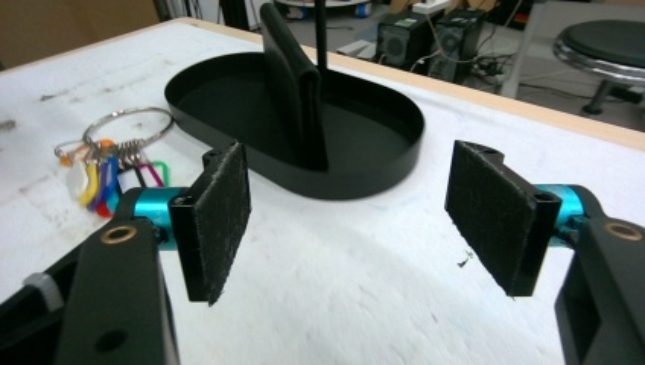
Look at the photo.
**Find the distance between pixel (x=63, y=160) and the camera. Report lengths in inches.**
12.5 in

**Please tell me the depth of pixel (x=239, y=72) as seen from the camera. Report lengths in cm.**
44.2 cm

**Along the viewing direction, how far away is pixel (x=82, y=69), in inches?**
19.3 in

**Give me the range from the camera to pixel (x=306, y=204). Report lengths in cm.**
26.4 cm

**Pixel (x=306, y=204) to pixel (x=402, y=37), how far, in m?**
1.455 m

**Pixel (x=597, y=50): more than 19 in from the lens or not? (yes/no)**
yes

